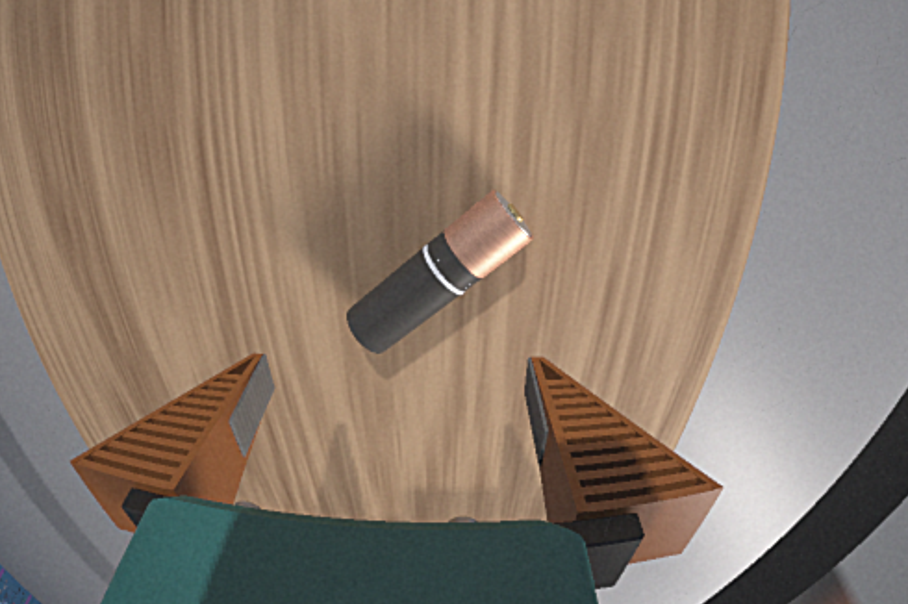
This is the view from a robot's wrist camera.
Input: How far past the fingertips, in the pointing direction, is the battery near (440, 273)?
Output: About 3.5 cm along the axis.
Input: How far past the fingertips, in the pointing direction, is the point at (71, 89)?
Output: About 5.4 cm along the axis.
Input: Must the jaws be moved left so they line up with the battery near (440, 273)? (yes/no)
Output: no
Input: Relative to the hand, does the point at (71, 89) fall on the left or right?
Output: Going by the photo, left.
